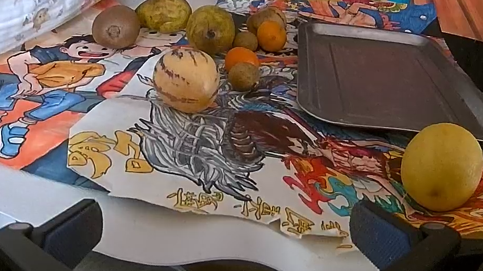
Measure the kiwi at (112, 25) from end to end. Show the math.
Physical size ≈ 5.3 cm
Edges: (93, 21), (139, 32)
Size in pixels = √((139 − 93)² + (32 − 21)²) = 47 px
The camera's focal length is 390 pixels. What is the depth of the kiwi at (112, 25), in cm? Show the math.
Depth = focal length × physical size ÷ size in pixels = 390 × 5.3 ÷ 47 = 44.0 cm
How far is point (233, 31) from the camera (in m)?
0.419
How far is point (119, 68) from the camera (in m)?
0.379
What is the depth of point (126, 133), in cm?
26.5
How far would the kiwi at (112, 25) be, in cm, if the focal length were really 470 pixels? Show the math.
Depth = focal length × physical size ÷ size in pixels = 470 × 5.3 ÷ 47 = 53.0 cm
